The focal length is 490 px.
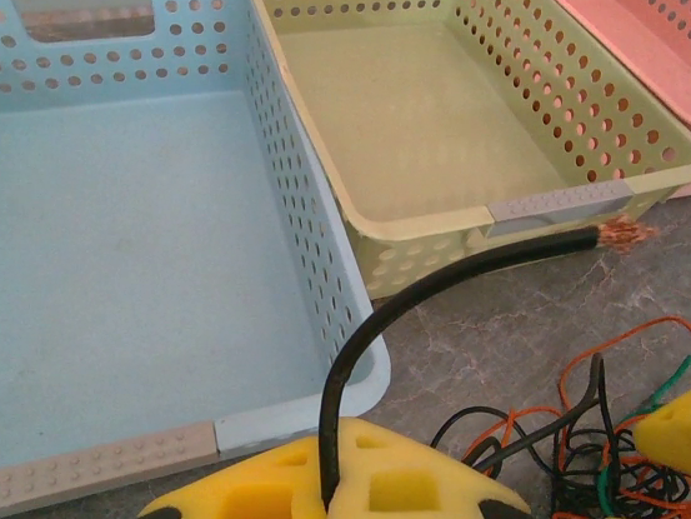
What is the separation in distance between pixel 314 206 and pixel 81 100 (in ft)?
0.726

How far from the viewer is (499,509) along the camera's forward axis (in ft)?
0.199

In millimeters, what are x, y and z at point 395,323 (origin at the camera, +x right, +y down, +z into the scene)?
(28, 37, 284)

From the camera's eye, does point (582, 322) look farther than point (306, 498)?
Yes

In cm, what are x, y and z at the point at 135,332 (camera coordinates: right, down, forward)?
(-11.2, 3.9, 25.6)

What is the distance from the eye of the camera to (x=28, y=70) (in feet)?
1.035

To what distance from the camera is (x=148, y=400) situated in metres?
0.237

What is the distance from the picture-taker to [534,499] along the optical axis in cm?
23.8

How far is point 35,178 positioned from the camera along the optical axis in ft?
0.998

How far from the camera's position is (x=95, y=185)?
307 millimetres

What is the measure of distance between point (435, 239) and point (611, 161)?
16.4 centimetres

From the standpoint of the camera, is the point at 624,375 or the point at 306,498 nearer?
the point at 306,498

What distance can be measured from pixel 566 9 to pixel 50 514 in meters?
0.419

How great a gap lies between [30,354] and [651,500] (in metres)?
0.307

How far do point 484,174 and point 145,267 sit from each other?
9.32 inches

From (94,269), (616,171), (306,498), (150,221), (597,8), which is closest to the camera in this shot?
(306,498)

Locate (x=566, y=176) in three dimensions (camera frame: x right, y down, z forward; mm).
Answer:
(158, -59, 359)

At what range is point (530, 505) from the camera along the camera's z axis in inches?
9.31

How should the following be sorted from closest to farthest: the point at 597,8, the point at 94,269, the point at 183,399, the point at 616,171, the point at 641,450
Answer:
1. the point at 641,450
2. the point at 183,399
3. the point at 94,269
4. the point at 616,171
5. the point at 597,8

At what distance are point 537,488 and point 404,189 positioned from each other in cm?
19.3

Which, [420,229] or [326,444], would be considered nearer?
[326,444]

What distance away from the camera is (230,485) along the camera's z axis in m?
0.068

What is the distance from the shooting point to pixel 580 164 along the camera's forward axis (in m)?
0.352
